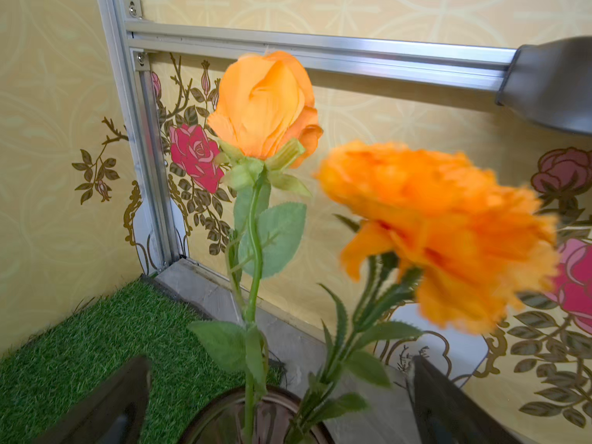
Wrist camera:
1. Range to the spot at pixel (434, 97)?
~272 millimeters
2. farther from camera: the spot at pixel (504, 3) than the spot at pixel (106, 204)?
no
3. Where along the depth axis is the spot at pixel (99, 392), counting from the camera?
~71 millimeters
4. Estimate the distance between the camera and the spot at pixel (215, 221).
~472 millimeters
